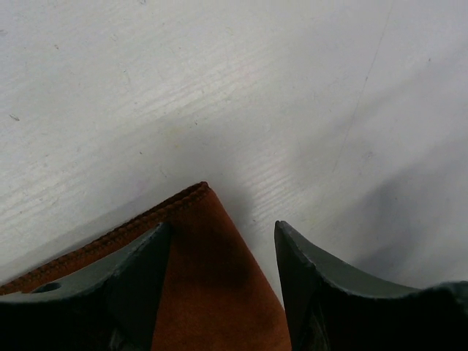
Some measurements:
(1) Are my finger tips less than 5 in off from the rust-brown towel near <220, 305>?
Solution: yes
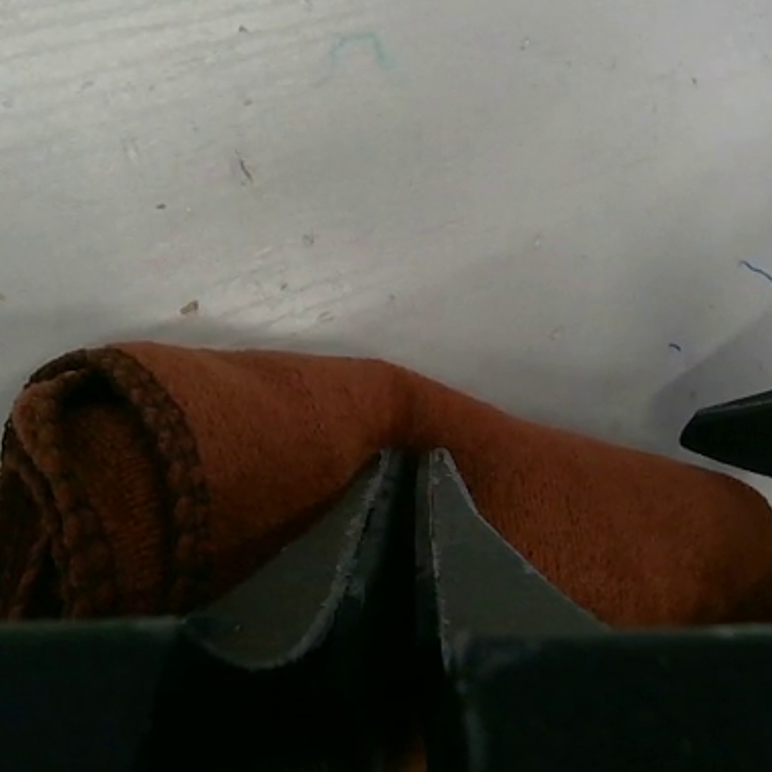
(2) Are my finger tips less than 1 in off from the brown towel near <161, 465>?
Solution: no
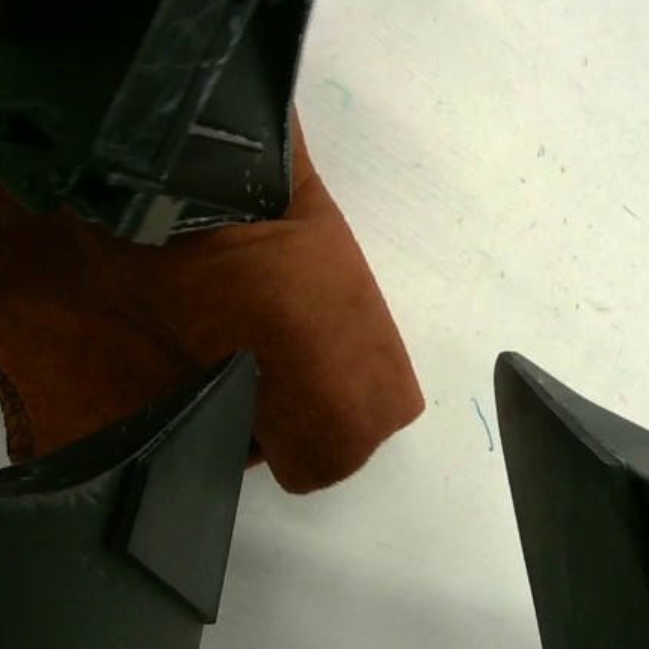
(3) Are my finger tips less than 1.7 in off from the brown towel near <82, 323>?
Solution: no
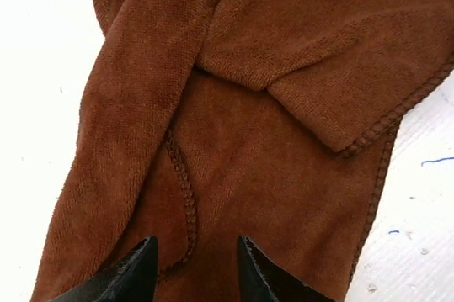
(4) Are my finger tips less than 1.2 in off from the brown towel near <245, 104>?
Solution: no
